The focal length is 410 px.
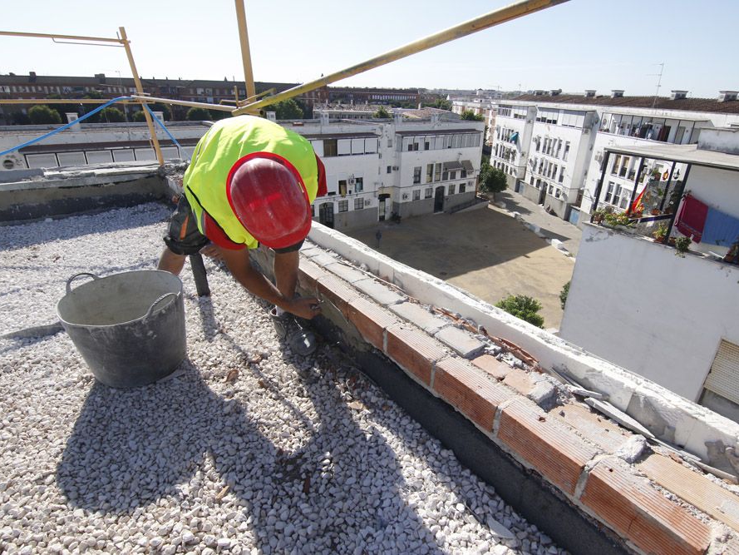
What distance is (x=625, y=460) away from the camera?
5.61 ft

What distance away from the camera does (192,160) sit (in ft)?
9.23

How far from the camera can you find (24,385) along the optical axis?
2.96 m

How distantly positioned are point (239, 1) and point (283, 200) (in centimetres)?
329

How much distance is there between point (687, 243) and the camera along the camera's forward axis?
8643mm

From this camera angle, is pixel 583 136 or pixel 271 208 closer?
pixel 271 208

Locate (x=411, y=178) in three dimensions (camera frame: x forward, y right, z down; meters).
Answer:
(27.11, 2.77, -6.51)

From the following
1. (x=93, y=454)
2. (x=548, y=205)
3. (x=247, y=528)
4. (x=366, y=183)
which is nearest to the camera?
(x=247, y=528)

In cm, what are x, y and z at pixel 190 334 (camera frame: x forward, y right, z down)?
(347, -147, 47)

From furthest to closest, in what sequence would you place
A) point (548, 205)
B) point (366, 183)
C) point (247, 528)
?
point (548, 205)
point (366, 183)
point (247, 528)

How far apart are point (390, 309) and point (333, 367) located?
61cm

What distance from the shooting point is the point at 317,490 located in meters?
2.17

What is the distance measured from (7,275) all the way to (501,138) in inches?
1564

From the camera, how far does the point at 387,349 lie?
8.42 ft

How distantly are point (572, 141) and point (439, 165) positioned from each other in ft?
31.2

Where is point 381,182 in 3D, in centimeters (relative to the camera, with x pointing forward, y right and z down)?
(2632, 77, -604)

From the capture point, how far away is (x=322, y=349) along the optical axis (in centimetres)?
319

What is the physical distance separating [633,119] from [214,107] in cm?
2672

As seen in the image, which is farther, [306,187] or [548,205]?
[548,205]

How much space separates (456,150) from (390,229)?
7.73 metres

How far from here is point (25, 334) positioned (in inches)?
138

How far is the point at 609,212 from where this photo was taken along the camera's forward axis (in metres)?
9.93

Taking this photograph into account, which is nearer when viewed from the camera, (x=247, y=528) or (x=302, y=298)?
(x=247, y=528)
